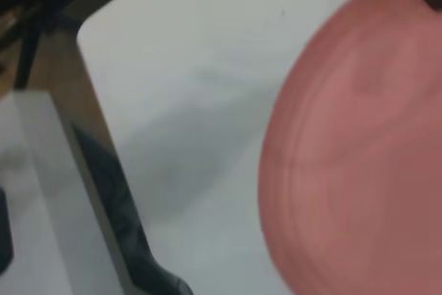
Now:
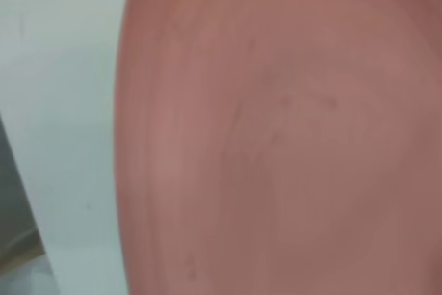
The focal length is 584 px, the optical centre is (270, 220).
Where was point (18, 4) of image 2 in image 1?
[208, 223]
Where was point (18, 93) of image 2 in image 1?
[208, 283]
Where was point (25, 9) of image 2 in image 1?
[213, 226]
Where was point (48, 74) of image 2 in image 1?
[230, 269]
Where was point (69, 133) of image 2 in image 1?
out of view
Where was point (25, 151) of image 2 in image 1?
out of view
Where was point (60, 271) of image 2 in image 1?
out of view
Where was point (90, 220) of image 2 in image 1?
out of view
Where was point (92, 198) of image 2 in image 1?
out of view
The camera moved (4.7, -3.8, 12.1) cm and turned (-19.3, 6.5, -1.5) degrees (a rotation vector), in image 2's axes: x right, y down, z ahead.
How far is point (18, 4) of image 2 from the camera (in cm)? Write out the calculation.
Match in image 1: (208, 223)
Lens distortion: small
Corrected for the turn = (208, 223) rotated by (19.3, -6.5, 1.5) degrees = (136, 14)
Parallax in x = 136 - 18 = 118 px
Pixels from centre = 136 - 270 = -134 px
Depth = (focal length * move right - pixels from centre * move ahead) / parallax = (584 * 4.7 - (-134) * 12.1) / 118 = (2744.8 - (-1621.4)) / 118 = 4366.2 / 118 = 37.0 cm
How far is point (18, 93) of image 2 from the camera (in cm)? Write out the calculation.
Match in image 1: (208, 283)
Lens distortion: small
Corrected for the turn = (208, 283) rotated by (19.3, -6.5, 1.5) degrees = (138, 80)
Parallax in x = 138 - 18 = 120 px
Pixels from centre = 138 - 270 = -132 px
Depth = (focal length * move right - pixels from centre * move ahead) / parallax = (584 * 4.7 - (-132) * 12.1) / 120 = (2744.8 - (-1597.2)) / 120 = 4342 / 120 = 36.2 cm
